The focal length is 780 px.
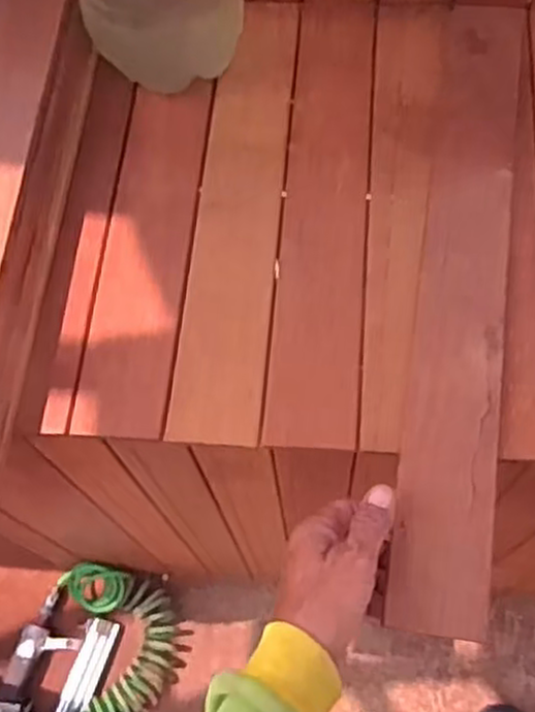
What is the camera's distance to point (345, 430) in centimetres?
54.5

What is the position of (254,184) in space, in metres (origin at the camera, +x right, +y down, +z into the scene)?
(-0.009, -0.138, 0.635)

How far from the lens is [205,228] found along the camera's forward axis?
2.027 feet

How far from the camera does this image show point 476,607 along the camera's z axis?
474 millimetres

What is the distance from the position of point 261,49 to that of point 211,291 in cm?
24.3

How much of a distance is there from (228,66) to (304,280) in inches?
8.58

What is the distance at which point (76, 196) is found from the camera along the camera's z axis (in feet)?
2.079

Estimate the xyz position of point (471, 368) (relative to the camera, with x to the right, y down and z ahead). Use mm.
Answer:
(144, 9, 542)

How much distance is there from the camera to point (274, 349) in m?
0.575

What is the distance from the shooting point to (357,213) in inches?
24.24

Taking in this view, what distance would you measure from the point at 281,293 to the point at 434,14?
0.306 meters

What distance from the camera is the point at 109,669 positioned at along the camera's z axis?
1.254 metres

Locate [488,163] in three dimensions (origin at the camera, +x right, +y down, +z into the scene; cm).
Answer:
(17.6, -15.2, 61.6)

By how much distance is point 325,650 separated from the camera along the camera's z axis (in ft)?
1.357

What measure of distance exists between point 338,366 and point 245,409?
0.074 meters

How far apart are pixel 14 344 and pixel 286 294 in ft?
0.650

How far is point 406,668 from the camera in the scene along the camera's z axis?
1250 millimetres
